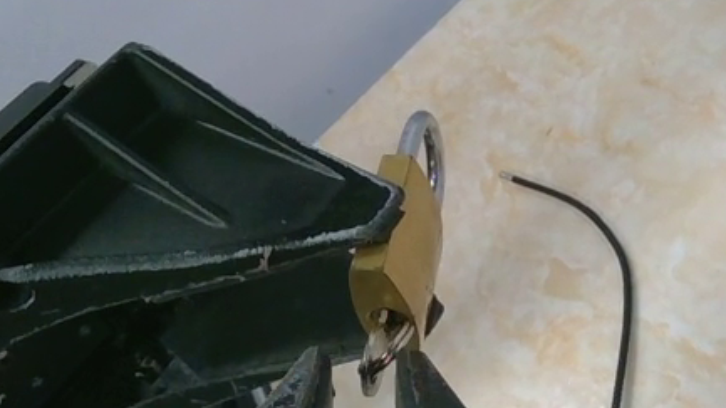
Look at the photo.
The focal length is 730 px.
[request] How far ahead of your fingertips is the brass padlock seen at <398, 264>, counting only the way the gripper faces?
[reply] 1.4 centimeters
